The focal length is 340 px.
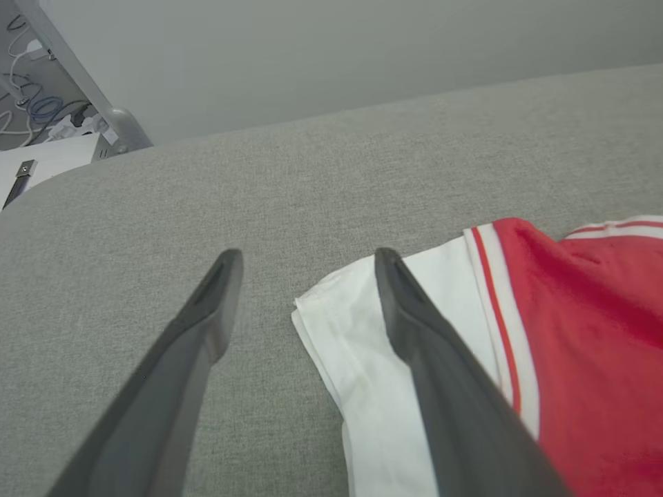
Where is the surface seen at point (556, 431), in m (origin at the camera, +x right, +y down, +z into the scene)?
(0.097, 0.079, 0.155)

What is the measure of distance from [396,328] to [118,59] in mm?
552

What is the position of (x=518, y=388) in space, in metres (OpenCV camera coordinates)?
(0.087, 0.066, 0.167)

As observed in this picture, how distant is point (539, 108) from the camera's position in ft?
0.922

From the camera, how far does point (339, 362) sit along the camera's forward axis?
7.17 inches

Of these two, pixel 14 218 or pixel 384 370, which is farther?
pixel 14 218

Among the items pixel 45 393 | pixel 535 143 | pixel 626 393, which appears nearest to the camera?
pixel 626 393

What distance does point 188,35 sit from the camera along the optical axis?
0.419 metres

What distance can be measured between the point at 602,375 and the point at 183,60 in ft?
1.792

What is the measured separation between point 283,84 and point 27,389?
0.476 m

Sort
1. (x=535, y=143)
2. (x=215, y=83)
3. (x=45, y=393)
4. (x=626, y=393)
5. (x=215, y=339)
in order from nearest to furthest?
(x=215, y=339), (x=626, y=393), (x=45, y=393), (x=535, y=143), (x=215, y=83)

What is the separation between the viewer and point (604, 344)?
16.5 centimetres

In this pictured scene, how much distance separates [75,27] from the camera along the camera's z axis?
389 millimetres

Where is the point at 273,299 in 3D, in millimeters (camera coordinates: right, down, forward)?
(-36, 31, 204)

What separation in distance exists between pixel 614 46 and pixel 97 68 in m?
0.749

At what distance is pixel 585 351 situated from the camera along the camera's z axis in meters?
0.166

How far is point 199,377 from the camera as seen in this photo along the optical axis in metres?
0.071

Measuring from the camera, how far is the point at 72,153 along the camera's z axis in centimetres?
57.6

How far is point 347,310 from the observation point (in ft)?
0.614

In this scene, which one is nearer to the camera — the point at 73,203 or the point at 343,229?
the point at 343,229

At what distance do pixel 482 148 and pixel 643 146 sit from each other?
108 mm

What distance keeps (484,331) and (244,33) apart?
0.453 m

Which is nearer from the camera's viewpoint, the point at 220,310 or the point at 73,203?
the point at 220,310
